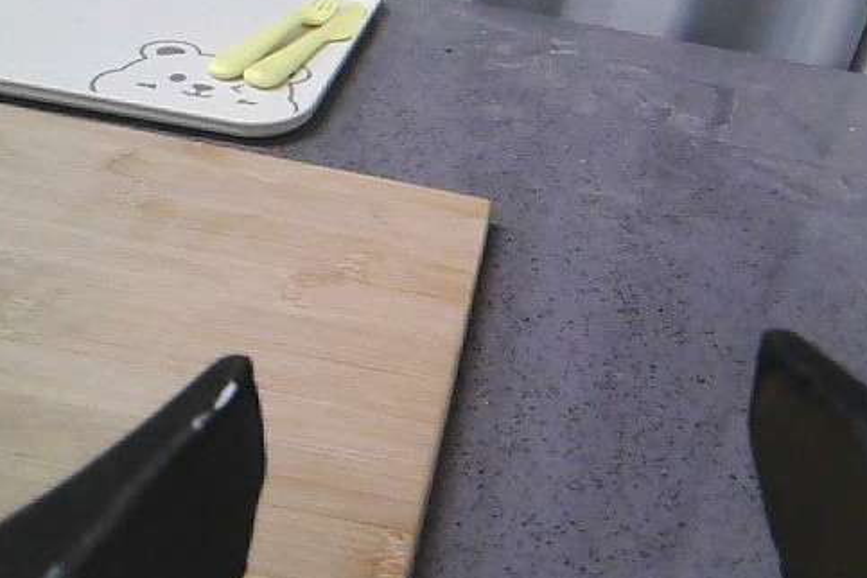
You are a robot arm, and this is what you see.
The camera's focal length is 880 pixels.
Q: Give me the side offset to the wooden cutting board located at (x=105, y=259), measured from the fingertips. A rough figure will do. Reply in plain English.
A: The sideways correction needed to align the end effector with the wooden cutting board is 161 millimetres left.
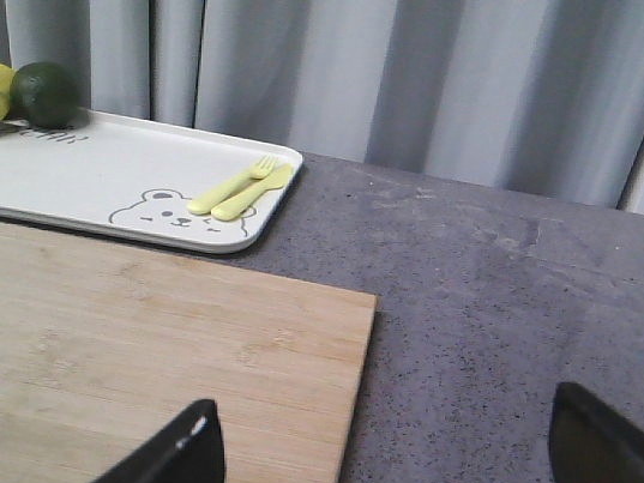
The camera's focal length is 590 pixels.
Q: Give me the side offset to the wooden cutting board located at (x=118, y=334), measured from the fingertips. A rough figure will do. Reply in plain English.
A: The sideways correction needed to align the end effector with the wooden cutting board is 161 millimetres left.
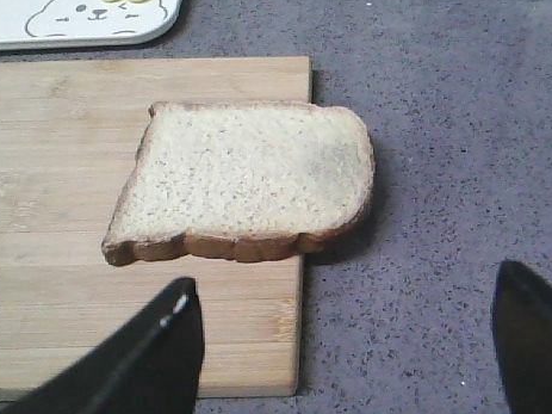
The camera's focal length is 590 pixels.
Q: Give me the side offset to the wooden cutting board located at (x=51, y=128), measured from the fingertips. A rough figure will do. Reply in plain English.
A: The sideways correction needed to align the end effector with the wooden cutting board is 195 millimetres left.
